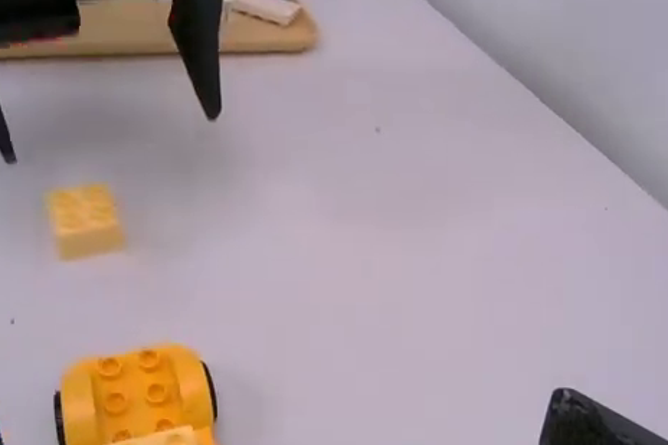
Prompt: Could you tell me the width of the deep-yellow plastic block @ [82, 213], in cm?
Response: Around 3.2 centimetres

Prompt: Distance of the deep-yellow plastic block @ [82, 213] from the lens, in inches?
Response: Around 11.6 inches

